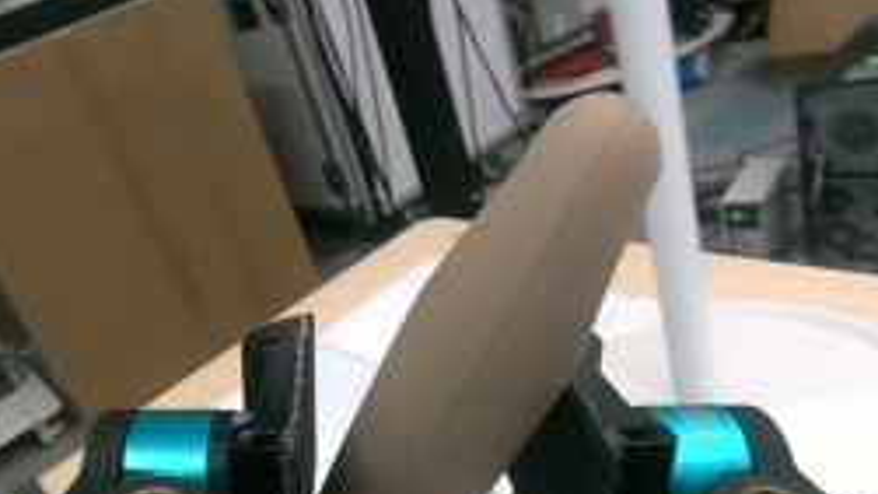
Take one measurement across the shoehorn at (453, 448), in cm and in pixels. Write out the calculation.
True size ≈ 1.9 cm
Opposite edges: (370, 393), (498, 478)
Size in pixels = sqrt((498 - 370)^2 + (478 - 393)^2) = 154 px
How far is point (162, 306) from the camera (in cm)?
192.4
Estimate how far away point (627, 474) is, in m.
0.078
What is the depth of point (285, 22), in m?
2.096
